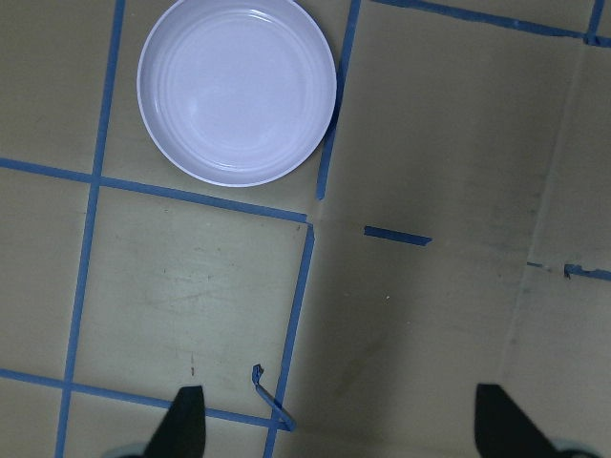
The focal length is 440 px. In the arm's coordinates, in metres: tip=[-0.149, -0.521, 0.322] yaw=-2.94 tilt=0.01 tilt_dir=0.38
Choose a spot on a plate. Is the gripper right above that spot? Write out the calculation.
Plate: at (236, 73)
Spot straight below the gripper: (323, 250)
Offset right in the picture ≈ -0.089 m
Offset up in the picture ≈ 0.189 m
Picture right, in the arm's axes = (cos(yaw), sin(yaw)) = (cos(-2.94), sin(-2.94)) = (-0.980, -0.200)
Picture up, in the arm's axes = (-sin(yaw), cos(yaw)) = (0.200, -0.980)
Move = offset right × picture right + offset up × picture up = -0.089 × (-0.980, -0.200) + 0.189 × (0.200, -0.980) = (0.125, -0.167) m
Goal = tip + move = (-0.149, -0.521) + (0.125, -0.167) = (-0.024, -0.688) m
Length of the move = √(0.125² + (-0.167)²) = 0.209 m
Lined up (within 0.02 m)? 0.209 ≥ 0.02, so no
